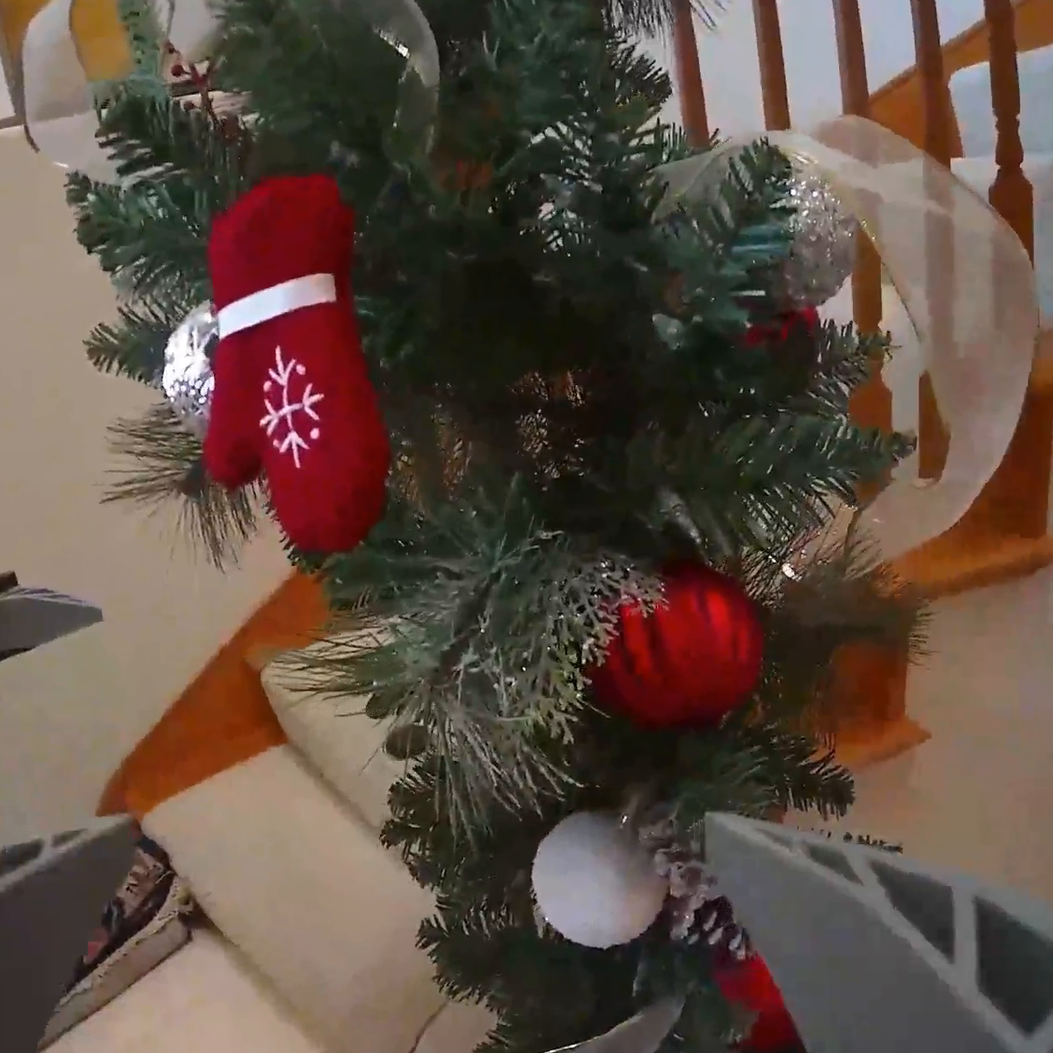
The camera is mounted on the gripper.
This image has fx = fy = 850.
The longest visible dimension of the mitten is 12.6 cm.
Between the red ball at column 679, row 664 and the mitten, the one more in the foreground is the mitten.
